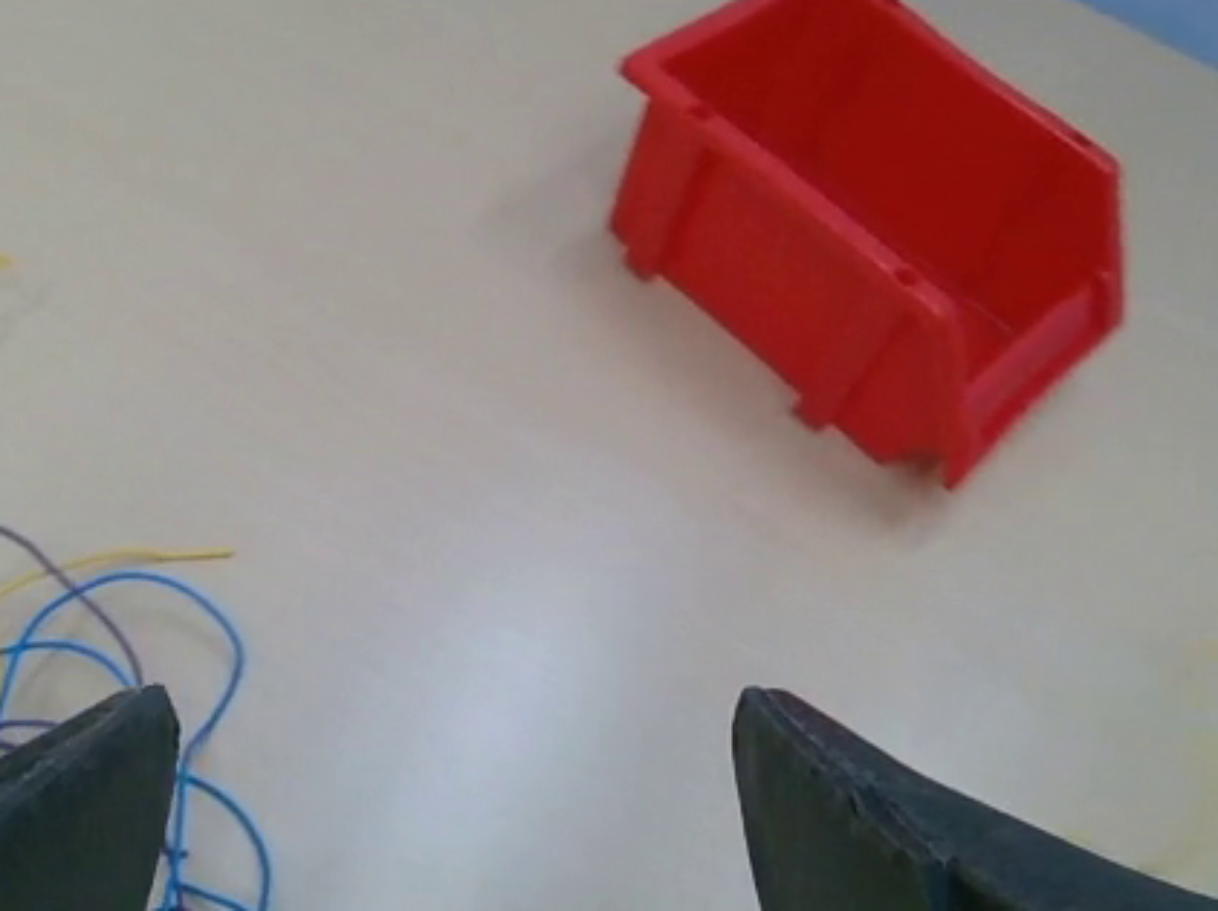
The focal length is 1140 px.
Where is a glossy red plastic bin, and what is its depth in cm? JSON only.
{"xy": [788, 229], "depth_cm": 37.8}
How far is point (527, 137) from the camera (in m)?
0.466
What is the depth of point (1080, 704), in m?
0.385
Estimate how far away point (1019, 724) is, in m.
0.377
